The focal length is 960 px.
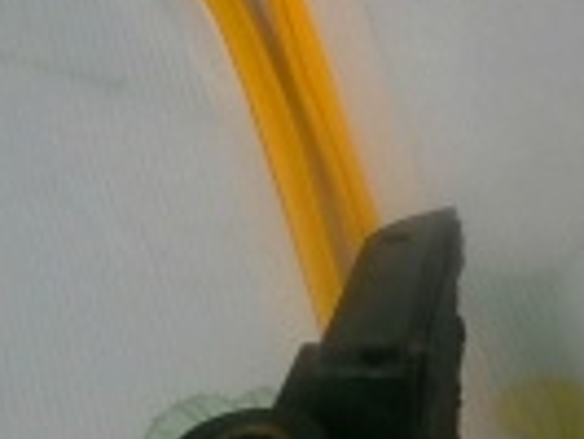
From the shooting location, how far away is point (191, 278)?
0.16 metres

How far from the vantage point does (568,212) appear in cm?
15.2

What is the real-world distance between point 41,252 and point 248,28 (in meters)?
0.05

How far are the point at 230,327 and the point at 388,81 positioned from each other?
0.05 meters

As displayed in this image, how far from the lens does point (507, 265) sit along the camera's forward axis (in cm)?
15.1

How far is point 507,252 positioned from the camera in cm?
15.2

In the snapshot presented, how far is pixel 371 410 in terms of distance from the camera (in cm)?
7.5

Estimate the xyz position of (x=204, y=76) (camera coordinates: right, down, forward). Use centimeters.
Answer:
(-1.4, -2.4, 17.2)

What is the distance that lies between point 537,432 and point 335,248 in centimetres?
4.4

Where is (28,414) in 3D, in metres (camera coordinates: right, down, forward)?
(-0.039, 0.030, 0.159)

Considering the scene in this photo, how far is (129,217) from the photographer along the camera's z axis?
16.6 cm

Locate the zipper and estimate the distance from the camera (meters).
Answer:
[252, 6], 0.173 meters

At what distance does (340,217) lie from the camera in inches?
6.24

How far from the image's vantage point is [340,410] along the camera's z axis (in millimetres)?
76

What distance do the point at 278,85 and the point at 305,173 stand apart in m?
0.02
